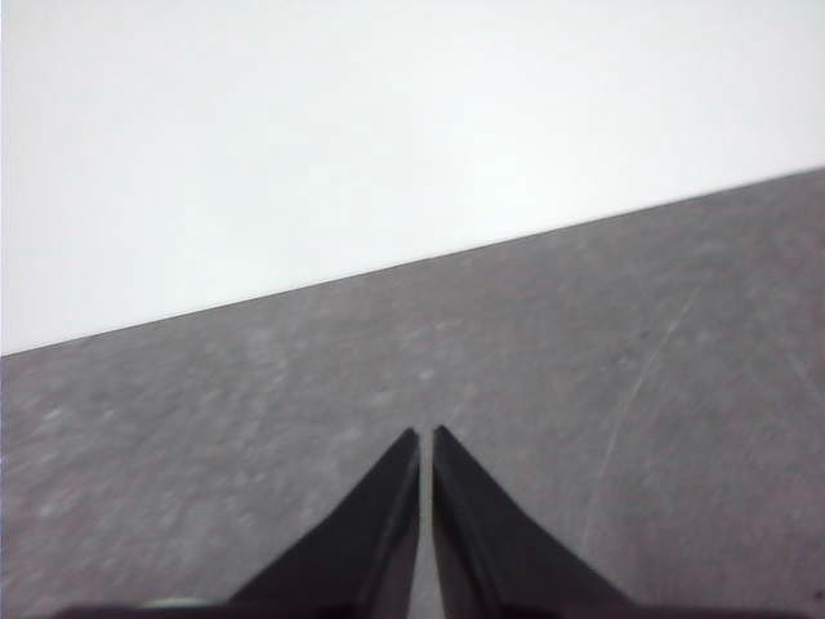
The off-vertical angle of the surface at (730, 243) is 90 deg.
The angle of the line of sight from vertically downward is 64 deg.
